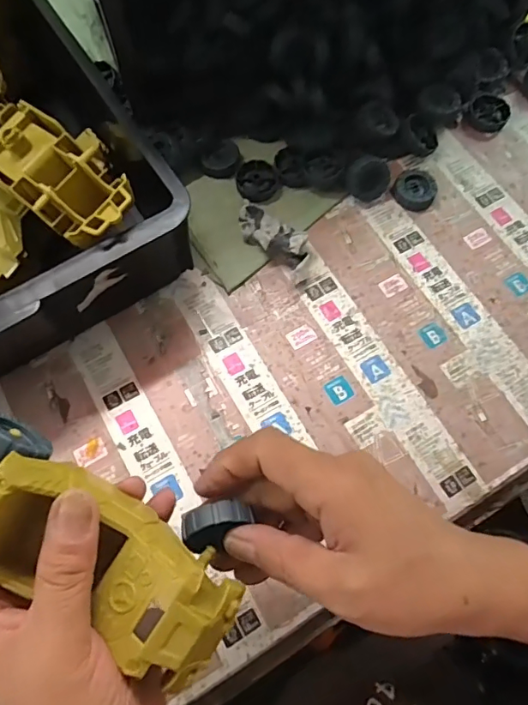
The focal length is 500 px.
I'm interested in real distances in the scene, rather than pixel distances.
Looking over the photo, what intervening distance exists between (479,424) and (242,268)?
9.27 inches

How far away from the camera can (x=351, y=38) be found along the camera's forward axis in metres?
0.462

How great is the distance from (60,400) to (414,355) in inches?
11.33

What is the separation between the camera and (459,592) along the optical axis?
0.728ft

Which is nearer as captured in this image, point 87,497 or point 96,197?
point 87,497

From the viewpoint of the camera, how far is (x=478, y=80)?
0.488 meters

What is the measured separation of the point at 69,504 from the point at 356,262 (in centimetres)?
32.1

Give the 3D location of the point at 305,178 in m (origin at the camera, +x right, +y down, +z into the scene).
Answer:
(0.038, -0.160, 0.464)

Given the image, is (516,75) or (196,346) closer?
(196,346)

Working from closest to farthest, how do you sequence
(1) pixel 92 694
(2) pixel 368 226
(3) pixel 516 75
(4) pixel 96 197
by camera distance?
1. (1) pixel 92 694
2. (4) pixel 96 197
3. (2) pixel 368 226
4. (3) pixel 516 75

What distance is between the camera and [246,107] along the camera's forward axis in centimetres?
47.2

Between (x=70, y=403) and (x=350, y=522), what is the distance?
26.0 cm

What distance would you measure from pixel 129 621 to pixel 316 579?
0.276 ft

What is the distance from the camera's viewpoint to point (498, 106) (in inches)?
19.53

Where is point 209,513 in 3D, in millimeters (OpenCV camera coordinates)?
(-27, 81, 254)

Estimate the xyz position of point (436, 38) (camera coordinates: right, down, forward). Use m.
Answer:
(0.164, -0.298, 0.478)

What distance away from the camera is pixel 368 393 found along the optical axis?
40.8cm

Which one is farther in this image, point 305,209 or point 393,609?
point 305,209

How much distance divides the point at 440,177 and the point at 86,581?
1.467 ft

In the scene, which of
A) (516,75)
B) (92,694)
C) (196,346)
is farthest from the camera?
(516,75)

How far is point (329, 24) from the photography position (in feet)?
1.516

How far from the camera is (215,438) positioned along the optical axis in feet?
1.282

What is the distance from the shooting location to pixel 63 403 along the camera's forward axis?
1.295ft
